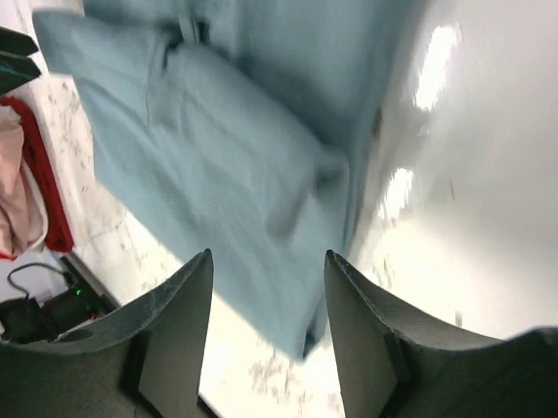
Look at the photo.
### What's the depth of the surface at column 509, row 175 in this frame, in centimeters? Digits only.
13.4

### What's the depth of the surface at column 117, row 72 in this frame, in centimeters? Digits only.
23.4

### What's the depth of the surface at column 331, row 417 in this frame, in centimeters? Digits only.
27.1

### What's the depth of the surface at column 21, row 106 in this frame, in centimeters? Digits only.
50.0

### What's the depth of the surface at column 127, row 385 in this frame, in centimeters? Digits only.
6.3

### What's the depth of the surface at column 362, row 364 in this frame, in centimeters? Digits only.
9.2

